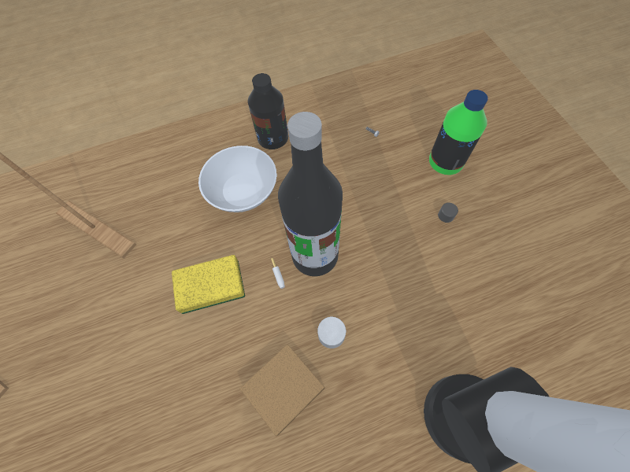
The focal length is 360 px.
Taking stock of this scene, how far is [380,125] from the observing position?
701 millimetres

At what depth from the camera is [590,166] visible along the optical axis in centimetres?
64.6

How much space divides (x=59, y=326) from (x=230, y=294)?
0.270 metres

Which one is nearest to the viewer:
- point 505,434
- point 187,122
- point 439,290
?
point 505,434

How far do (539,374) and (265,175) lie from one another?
52.0 centimetres

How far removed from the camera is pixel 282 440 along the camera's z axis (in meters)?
0.477

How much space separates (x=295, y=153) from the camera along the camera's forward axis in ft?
1.105

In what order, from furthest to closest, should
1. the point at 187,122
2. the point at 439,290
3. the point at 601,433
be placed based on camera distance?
1. the point at 187,122
2. the point at 439,290
3. the point at 601,433

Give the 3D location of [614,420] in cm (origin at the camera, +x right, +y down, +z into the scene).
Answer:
(18.1, 11.2, 21.8)

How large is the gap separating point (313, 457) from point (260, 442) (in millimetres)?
72

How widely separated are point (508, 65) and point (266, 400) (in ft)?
2.619

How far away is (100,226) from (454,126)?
602 mm

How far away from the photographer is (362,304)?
55.2 cm

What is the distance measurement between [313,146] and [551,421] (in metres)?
0.283

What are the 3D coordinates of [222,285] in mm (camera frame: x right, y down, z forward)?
(-140, 76, 544)

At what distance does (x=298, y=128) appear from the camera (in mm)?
315

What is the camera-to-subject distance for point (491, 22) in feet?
6.457

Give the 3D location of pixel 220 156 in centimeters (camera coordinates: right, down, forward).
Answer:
(-16.6, -14.1, 63.5)

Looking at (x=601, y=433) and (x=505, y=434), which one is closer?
(x=601, y=433)

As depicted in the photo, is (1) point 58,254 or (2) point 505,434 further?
(1) point 58,254

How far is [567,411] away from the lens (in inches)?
10.09

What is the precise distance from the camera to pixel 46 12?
2.126 m

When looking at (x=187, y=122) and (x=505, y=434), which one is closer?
(x=505, y=434)
